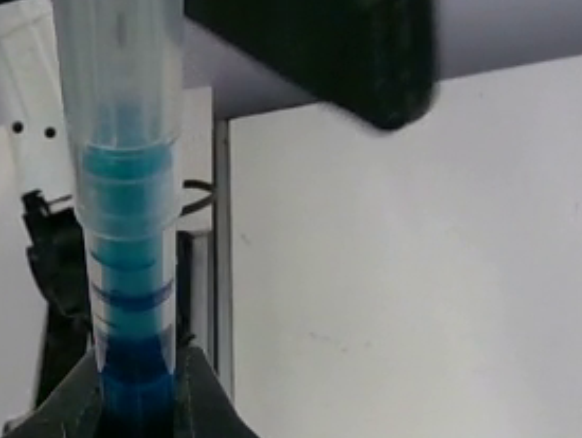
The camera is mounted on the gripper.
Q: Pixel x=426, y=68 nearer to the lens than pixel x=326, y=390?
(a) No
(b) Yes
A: b
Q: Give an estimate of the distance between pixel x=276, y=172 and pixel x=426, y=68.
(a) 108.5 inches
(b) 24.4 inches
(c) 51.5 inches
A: b
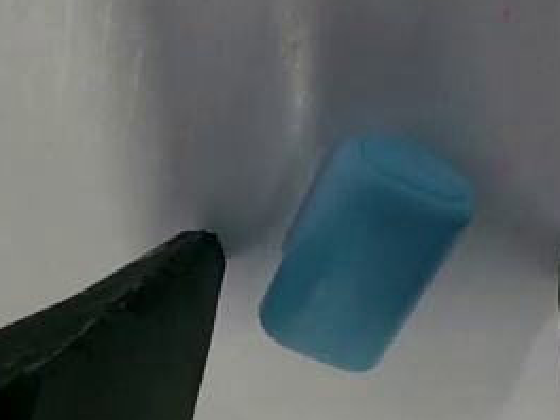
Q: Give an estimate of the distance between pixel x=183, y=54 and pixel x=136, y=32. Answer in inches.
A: 0.3 inches
